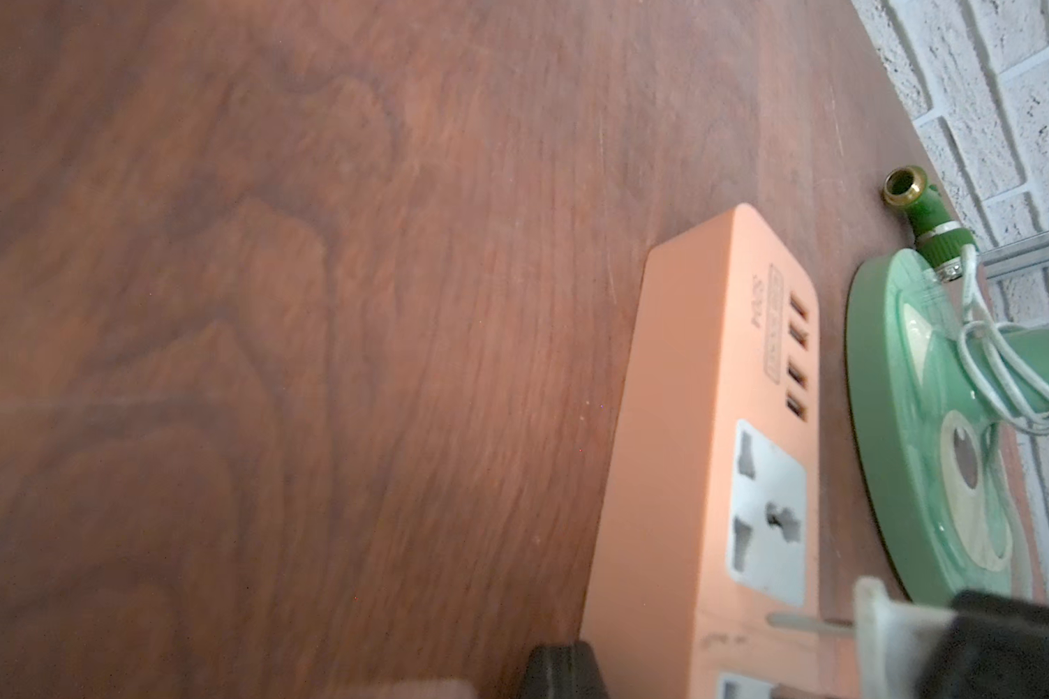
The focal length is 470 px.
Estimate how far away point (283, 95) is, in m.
0.08
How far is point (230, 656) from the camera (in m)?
0.07
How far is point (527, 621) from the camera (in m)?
0.10
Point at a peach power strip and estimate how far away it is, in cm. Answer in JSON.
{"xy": [710, 510], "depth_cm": 9.2}
